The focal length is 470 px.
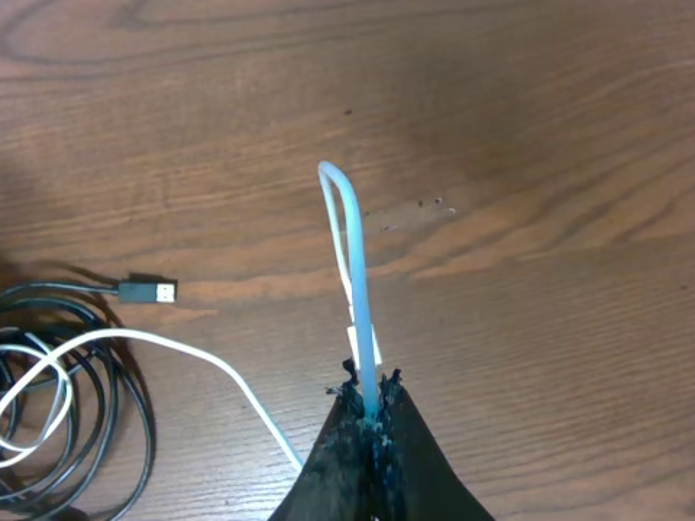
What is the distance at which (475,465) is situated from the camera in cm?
31.2

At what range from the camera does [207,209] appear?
0.350 m

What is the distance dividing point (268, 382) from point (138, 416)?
9.7 cm

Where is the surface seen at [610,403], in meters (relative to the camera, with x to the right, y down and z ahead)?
(0.176, 0.096, 0.309)

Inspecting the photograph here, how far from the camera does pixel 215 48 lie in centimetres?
36.5

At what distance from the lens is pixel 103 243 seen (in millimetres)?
354

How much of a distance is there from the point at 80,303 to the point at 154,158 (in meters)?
0.121

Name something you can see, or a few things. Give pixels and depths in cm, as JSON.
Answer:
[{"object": "black plug", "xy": [155, 291], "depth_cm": 33.8}, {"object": "coils", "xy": [118, 420], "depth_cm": 33.7}]

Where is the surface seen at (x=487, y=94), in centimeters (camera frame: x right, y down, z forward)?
(10.3, -12.2, 34.2)

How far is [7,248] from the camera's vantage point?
1.182 feet

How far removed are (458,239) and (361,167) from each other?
0.288 ft

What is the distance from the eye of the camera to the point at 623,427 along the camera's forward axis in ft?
1.006

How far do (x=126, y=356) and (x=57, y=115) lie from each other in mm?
198

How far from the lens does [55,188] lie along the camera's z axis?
14.28 inches

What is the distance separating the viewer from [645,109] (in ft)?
1.086

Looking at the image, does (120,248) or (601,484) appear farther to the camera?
(120,248)

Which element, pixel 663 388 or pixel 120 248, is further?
pixel 120 248
